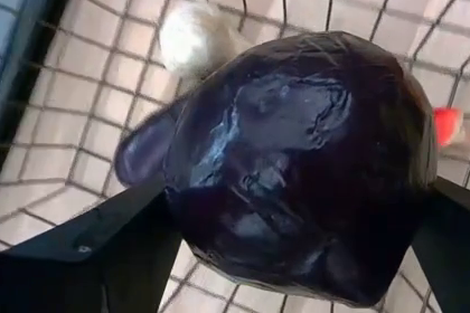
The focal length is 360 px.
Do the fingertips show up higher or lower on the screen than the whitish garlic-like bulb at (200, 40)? Lower.
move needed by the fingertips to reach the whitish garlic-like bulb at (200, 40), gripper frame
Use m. 0.048 m left / 0.025 m up / 0.115 m forward.
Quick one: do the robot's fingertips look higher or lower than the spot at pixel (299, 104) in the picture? Lower.
